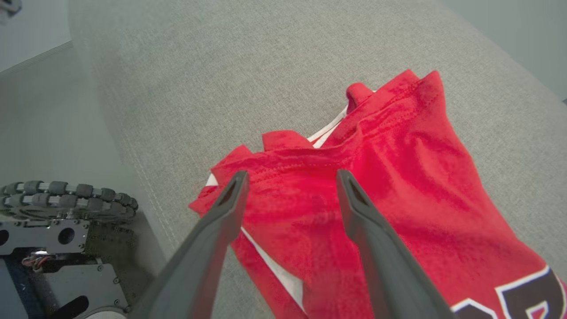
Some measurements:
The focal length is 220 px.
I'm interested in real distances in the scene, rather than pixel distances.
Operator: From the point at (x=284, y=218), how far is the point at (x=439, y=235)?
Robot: I'd say 9.7 cm.
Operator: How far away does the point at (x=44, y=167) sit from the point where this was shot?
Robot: It's 47.5 cm away.
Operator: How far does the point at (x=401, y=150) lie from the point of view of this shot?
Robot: Estimated at 15.0 cm.
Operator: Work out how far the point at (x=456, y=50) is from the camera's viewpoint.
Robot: That's 25.8 cm.
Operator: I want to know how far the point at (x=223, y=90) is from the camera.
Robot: Its depth is about 21.0 cm.
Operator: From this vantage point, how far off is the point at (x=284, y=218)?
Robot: I'd estimate 14.4 cm.
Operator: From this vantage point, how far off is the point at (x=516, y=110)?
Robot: The camera is 22.6 cm from the point at (x=516, y=110).
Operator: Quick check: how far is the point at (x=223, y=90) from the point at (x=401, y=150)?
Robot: ~16.2 cm
